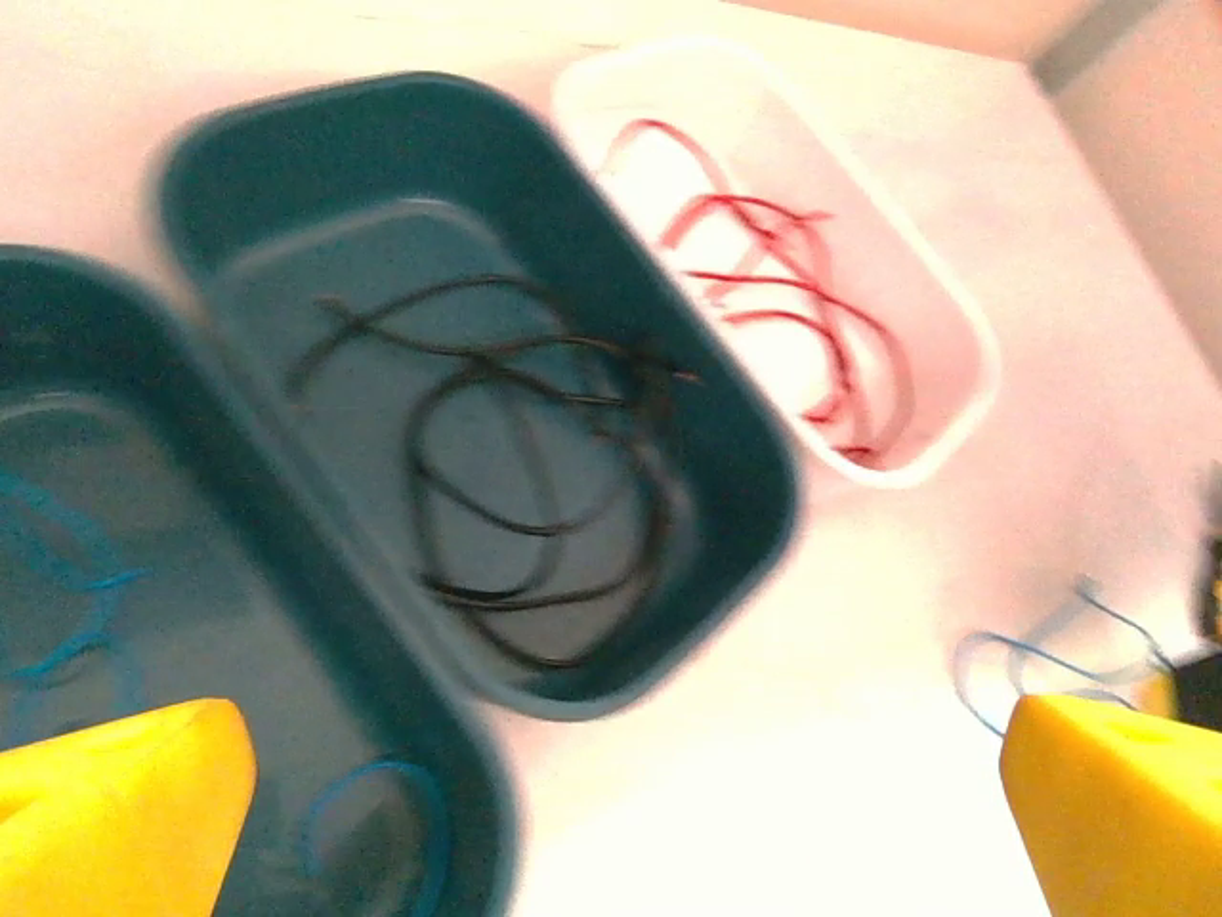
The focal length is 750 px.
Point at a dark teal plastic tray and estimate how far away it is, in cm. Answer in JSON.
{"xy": [252, 610], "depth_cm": 25.4}
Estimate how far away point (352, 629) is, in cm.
23.7
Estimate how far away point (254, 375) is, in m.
0.224
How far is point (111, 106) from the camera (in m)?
0.309
